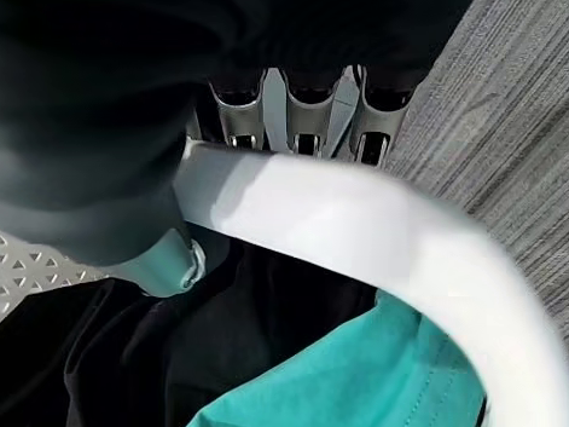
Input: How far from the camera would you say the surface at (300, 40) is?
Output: 6.9 cm
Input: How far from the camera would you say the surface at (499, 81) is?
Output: 67.2 cm
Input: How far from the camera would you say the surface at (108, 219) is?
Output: 6.7 cm
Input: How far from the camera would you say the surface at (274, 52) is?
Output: 7.1 cm
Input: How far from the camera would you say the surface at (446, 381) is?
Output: 12.5 cm
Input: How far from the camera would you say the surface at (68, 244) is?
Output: 7.0 cm
